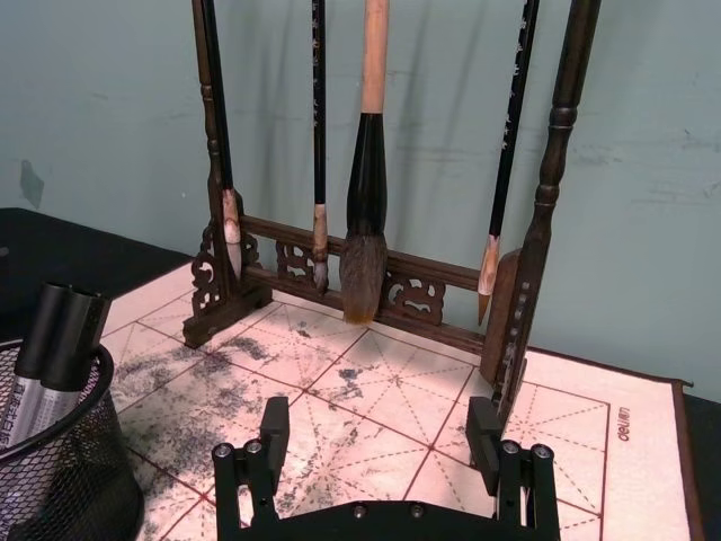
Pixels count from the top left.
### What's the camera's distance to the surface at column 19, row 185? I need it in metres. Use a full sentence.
The distance from the camera to the surface at column 19, row 185 is 0.712 metres.

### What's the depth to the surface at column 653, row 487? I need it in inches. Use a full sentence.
The depth of the surface at column 653, row 487 is 10.2 inches.

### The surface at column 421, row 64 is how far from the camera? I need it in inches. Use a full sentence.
The z-distance from the camera to the surface at column 421, row 64 is 14.0 inches.

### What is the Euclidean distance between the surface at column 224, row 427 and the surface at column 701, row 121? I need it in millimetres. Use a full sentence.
The direct distance between the surface at column 224, row 427 and the surface at column 701, row 121 works out to 378 millimetres.

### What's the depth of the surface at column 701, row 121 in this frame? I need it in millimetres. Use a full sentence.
The z-distance from the camera to the surface at column 701, row 121 is 289 millimetres.

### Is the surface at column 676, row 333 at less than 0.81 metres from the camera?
yep

